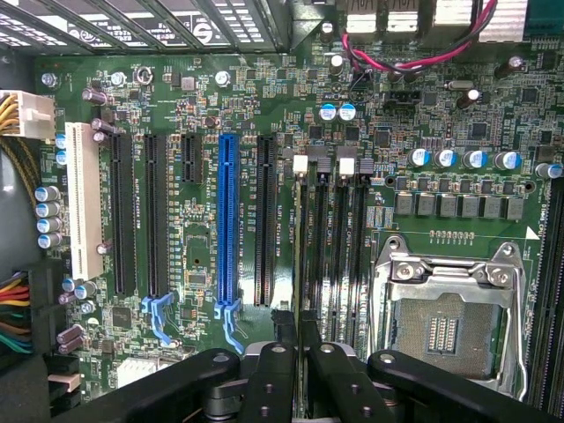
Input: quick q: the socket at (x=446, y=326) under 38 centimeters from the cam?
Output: yes
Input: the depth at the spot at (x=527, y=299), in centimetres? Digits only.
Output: 17.7
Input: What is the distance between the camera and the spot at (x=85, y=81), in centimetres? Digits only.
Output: 19.2
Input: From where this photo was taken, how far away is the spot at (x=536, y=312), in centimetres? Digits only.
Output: 17.7
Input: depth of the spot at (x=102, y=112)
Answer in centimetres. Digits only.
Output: 19.3
